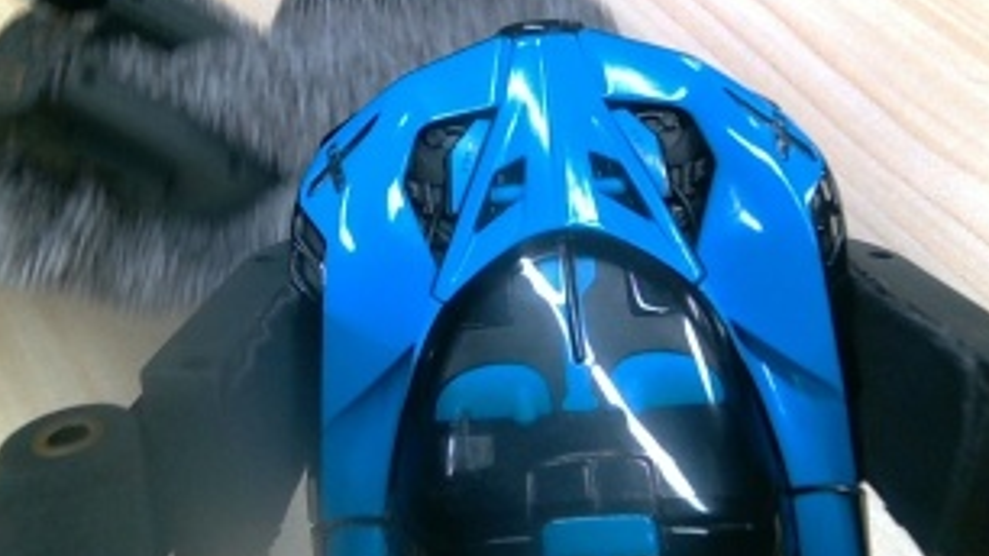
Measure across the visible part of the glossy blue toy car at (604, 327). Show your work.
Physical size ≈ 5.1 cm
Endpoints: (323, 348), (832, 311)
Size in pixels = √((832 − 323)² + (348 − 311)²) = 510 px
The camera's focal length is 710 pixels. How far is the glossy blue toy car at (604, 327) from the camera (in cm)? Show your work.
Depth = focal length × physical size ÷ size in pixels = 710 × 5.1 ÷ 510 = 7.1 cm
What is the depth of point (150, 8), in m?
0.127
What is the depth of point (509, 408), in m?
0.068
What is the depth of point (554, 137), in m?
0.075
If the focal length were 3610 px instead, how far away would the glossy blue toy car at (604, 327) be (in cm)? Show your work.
Depth = focal length × physical size ÷ size in pixels = 3610 × 5.1 ÷ 510 = 36.1 cm
